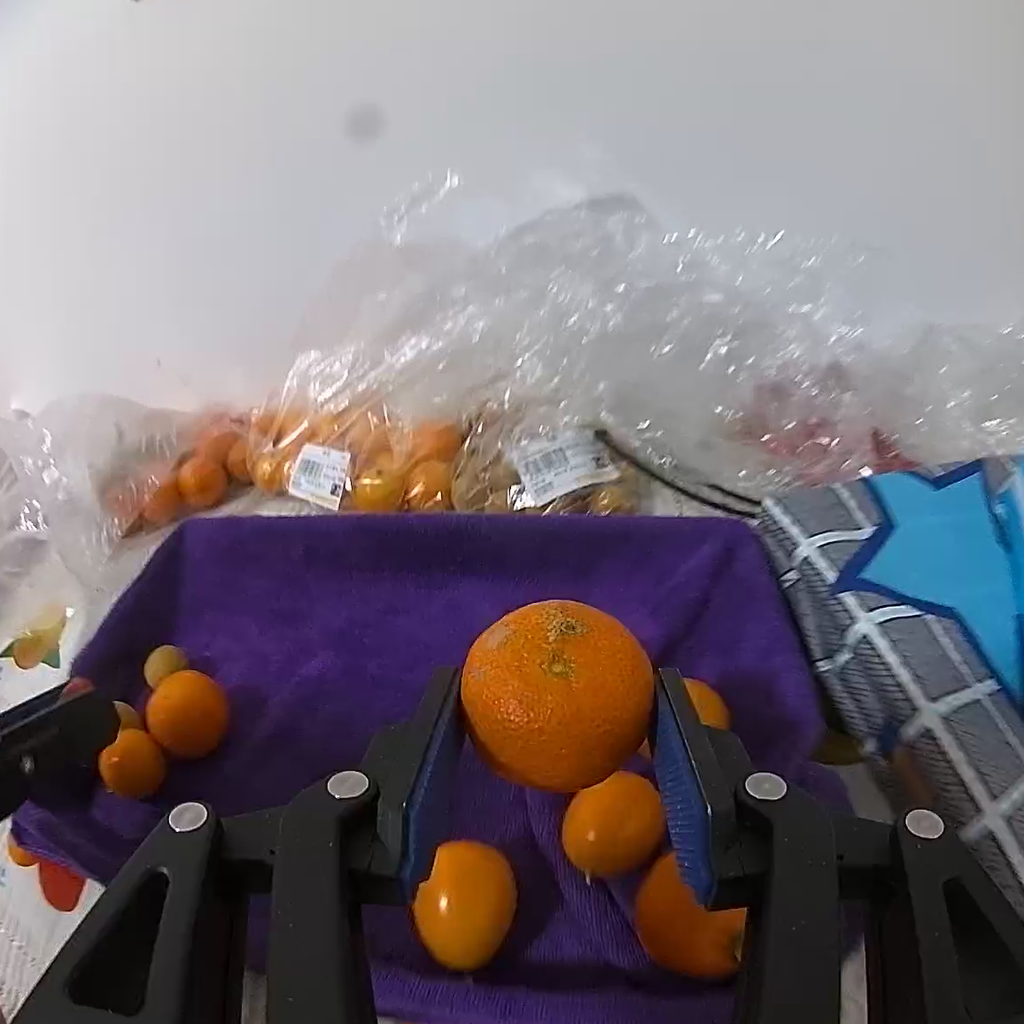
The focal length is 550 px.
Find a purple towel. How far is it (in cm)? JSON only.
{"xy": [322, 622], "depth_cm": 25.7}
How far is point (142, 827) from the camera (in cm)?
16.1
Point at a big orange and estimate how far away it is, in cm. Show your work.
Position in the image: (558, 682)
Edges: (462, 678), (649, 712)
Size in the image = sqrt((649 - 462)^2 + (712 - 678)^2) = 190 px
Physical size ≈ 3.8 cm
Depth = focal length * physical size / size in the image = 550 * 3.8 / 190 = 11.0 cm
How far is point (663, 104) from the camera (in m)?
0.265
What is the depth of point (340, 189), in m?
0.310
